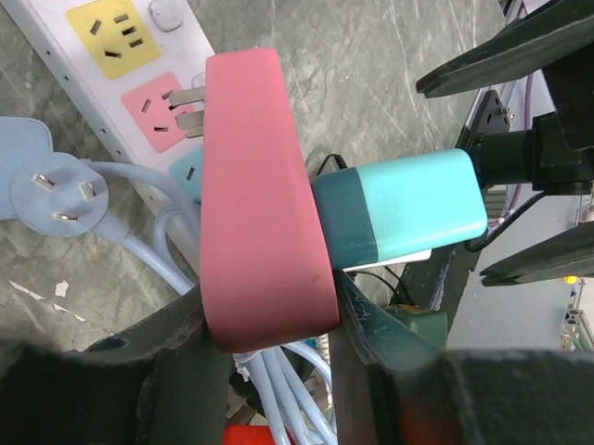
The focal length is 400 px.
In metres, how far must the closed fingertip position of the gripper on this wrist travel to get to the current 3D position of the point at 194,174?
0.105

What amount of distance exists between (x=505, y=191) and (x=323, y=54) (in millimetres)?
323

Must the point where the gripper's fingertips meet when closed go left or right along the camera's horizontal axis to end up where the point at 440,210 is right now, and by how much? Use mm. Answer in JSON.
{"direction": "right", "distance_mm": 42}

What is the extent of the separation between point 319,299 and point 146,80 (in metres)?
0.172

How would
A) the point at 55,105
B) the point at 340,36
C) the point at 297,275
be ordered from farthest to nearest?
1. the point at 340,36
2. the point at 55,105
3. the point at 297,275

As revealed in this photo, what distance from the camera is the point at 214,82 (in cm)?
14.9

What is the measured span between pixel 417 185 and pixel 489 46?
5.2cm

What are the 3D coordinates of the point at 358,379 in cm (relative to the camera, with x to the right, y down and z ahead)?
(1.1, 2.7, 7.0)

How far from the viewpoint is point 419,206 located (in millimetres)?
104

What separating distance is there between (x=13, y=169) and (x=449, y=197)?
17.1cm

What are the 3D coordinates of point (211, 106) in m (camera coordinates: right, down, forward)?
(-0.029, -0.040, 0.137)

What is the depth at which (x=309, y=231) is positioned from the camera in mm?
95

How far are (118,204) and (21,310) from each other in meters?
0.071

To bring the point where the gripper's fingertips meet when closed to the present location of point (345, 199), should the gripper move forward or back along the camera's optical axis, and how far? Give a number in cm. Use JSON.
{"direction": "back", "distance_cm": 4.4}

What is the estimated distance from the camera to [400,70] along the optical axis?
1.319 feet

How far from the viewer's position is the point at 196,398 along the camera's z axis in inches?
3.36

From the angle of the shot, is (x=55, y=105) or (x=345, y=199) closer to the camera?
(x=345, y=199)

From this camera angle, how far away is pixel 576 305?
796 mm

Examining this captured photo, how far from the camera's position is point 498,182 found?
1.542 feet

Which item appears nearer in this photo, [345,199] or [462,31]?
[345,199]

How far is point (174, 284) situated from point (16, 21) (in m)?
0.147

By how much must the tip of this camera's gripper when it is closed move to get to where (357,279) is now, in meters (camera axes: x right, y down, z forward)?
(0.060, 0.033, 0.214)

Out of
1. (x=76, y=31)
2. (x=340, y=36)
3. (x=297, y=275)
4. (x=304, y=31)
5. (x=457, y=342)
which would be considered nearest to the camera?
(x=297, y=275)

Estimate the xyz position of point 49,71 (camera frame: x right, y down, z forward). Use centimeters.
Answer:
(-12.8, -7.8, 20.7)

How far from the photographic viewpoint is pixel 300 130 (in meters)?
0.318

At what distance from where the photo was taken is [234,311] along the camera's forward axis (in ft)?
0.287

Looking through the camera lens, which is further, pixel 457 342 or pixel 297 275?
pixel 457 342
